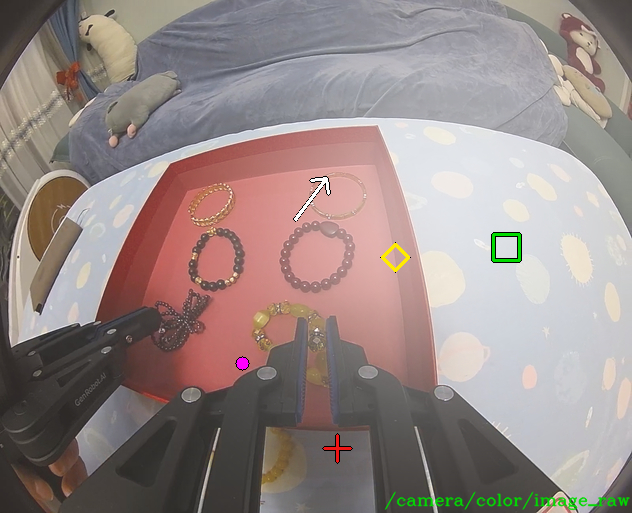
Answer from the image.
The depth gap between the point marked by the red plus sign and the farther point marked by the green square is 48mm.
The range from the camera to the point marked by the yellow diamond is 180mm.
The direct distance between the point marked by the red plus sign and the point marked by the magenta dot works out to 87mm.
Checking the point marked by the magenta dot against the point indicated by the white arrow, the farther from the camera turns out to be the point indicated by the white arrow.
